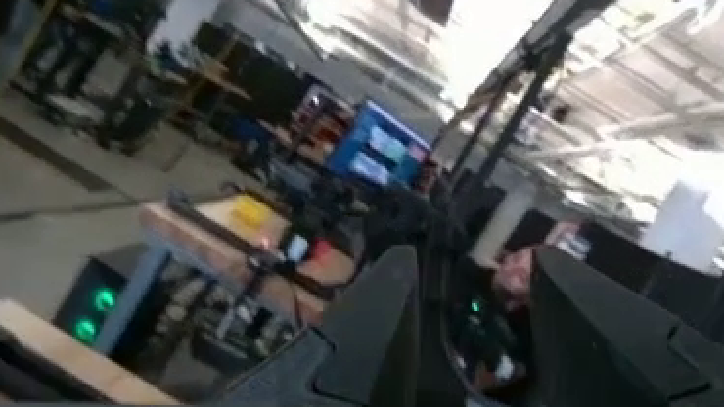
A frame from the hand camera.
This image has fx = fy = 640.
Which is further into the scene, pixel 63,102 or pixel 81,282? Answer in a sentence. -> Pixel 63,102 is farther.
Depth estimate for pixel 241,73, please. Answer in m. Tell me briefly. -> About 5.51 meters from the camera.
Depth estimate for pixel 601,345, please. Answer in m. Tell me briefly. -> Close to 0.07 meters.
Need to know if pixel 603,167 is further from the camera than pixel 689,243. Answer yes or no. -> yes
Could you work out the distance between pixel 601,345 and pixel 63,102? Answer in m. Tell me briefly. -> approx 5.94 meters
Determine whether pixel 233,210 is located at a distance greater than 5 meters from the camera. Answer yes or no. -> no
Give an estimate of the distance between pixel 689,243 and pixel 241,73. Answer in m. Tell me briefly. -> Somewhere around 3.82 meters.
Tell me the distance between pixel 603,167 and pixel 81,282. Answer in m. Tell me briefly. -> About 4.03 meters apart.
